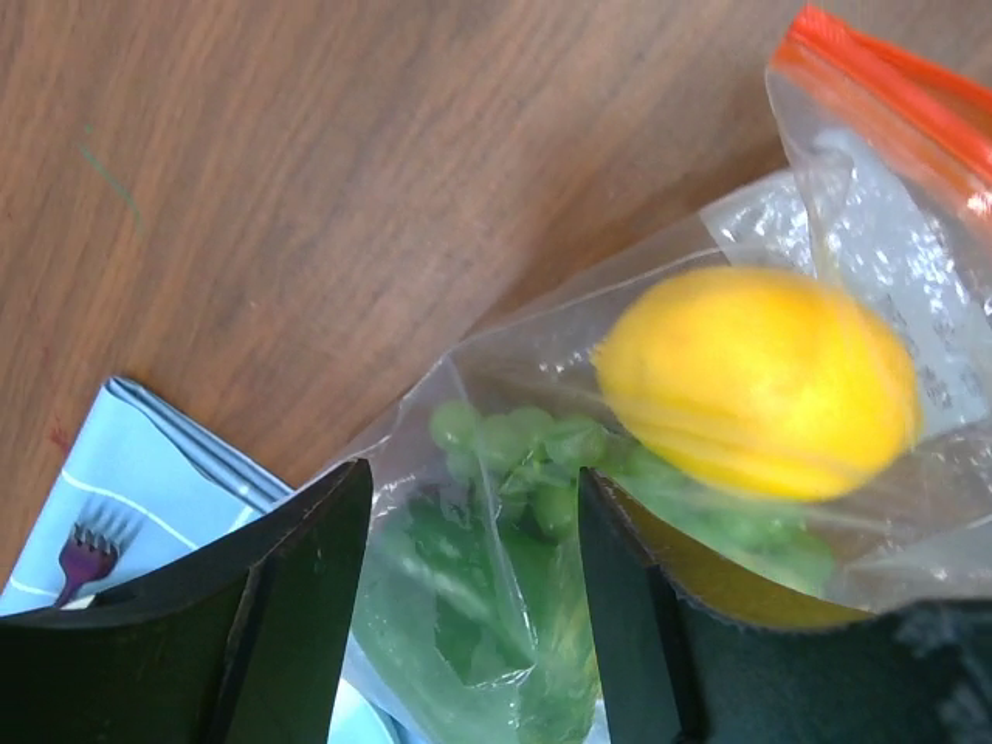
(1) Someone facing the camera is told to glance toward the lemon. With 12 o'clock straight ahead, should they glance nearer 9 o'clock or 3 o'clock?
Solution: 9 o'clock
(2) If a rail moved the gripper sideways until it reached the lemon, would it carry the gripper left or right in the camera image?
Solution: right
